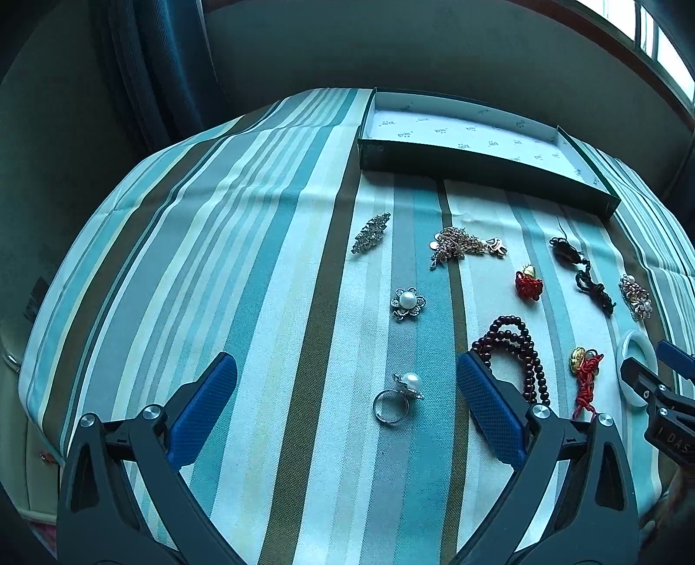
the spot at 189,378 distance to camera: 14.1 centimeters.
estimated depth of the spot at 234,430: 12.4 centimeters.
the spot at 384,251 to the spot at 418,495 dist: 15.9 centimeters.
farther from camera (the spot at 377,427 vs the spot at 576,315): The spot at 576,315.
viewer distance to the spot at 232,277: 18.4 centimeters.
the spot at 418,495 vs the spot at 384,251 farther: The spot at 384,251.
